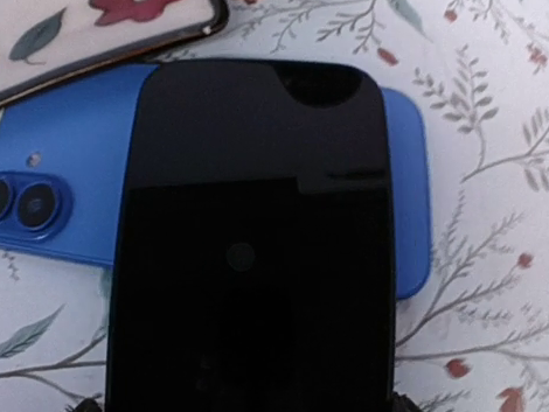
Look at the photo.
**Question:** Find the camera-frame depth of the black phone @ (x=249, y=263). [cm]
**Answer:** 8.9 centimetres

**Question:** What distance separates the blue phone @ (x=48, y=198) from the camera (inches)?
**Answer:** 4.1 inches

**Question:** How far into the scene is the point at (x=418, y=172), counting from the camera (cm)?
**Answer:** 11.9 centimetres

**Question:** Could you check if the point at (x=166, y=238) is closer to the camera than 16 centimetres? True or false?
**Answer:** True

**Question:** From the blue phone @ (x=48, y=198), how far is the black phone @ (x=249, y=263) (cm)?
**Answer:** 6.5 centimetres

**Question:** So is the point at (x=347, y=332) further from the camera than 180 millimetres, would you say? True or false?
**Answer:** False

